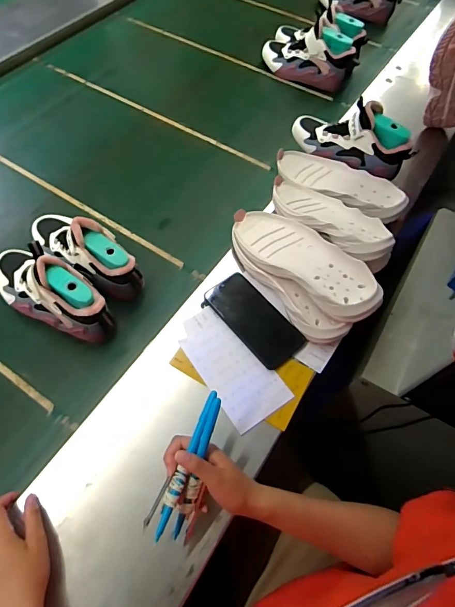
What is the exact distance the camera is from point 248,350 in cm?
57.8

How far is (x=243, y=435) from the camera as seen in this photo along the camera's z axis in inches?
20.44

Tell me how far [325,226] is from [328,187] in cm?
14.2

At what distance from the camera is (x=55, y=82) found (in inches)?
36.89

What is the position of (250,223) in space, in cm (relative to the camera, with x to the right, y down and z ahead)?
(4.0, -13.7, 65.4)

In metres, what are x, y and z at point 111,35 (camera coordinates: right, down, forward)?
(-0.306, -0.706, 1.002)

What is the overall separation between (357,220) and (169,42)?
2.540 ft

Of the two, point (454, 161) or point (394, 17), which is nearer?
point (454, 161)

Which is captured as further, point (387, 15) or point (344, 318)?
point (387, 15)

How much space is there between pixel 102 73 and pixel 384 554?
110.4 cm

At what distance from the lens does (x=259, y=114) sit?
0.864 metres

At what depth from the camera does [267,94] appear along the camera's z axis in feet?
2.967

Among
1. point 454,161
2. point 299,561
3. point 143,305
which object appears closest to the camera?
point 299,561

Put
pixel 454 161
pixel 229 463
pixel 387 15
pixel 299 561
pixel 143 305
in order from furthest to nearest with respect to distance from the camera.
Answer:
pixel 387 15 > pixel 454 161 > pixel 143 305 > pixel 299 561 > pixel 229 463

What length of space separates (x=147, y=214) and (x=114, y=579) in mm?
574

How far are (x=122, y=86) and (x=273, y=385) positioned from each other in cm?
81.5

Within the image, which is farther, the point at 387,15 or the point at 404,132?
the point at 387,15

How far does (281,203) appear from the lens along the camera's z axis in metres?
0.657

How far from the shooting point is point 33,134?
33.68 inches

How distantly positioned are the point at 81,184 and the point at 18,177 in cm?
13.6

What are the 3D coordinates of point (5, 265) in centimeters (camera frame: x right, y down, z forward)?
(-36.0, -6.2, 61.6)

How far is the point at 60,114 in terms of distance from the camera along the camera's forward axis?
34.91 inches

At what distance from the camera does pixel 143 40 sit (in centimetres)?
100.4
